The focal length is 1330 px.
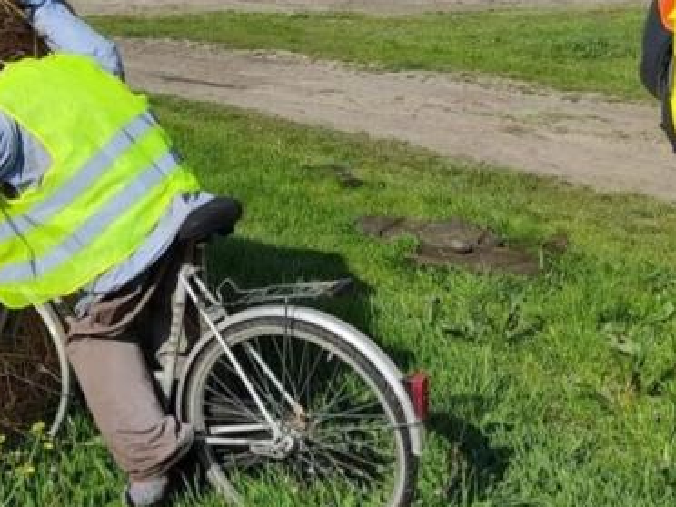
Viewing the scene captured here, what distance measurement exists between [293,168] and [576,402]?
365 cm

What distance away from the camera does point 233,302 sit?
4.07m

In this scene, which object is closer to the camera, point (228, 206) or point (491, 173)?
point (228, 206)

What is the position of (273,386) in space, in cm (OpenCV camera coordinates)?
(-19, 40, 396)

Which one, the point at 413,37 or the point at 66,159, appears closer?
the point at 66,159

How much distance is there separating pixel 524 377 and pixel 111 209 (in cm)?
194

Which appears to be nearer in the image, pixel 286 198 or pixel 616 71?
pixel 286 198

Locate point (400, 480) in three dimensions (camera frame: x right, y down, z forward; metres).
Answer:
(0.17, 0.64, 3.75)

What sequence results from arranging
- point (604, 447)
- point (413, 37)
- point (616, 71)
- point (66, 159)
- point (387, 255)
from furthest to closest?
point (413, 37) → point (616, 71) → point (387, 255) → point (604, 447) → point (66, 159)

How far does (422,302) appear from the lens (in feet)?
18.7

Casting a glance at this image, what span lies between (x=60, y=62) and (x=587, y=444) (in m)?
2.12

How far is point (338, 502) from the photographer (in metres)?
3.74

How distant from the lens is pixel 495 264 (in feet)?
21.2

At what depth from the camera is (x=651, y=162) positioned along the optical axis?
9.21 meters

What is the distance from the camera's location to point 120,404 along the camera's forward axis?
389cm

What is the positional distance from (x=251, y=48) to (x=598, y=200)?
21.6 feet

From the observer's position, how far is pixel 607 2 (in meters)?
19.8

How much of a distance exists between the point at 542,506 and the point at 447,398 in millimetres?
824

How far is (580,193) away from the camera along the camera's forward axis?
819cm

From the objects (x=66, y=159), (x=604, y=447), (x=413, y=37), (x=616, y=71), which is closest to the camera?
(x=66, y=159)

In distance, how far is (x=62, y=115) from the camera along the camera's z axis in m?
3.66

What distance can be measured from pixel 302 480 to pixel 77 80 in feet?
4.49

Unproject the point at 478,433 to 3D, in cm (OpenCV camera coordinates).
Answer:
(46, 59, 440)
